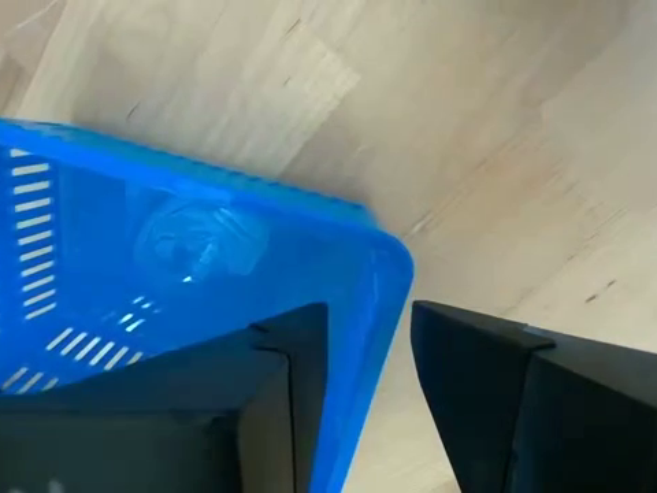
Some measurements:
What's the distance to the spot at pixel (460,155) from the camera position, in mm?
150 millimetres.
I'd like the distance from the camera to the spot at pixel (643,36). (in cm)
12.9 centimetres.
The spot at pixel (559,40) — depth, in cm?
13.3 centimetres.
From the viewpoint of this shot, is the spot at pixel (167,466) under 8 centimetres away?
Yes.
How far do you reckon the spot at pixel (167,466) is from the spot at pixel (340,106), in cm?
13.4 centimetres.
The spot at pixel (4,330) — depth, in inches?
7.0 inches.
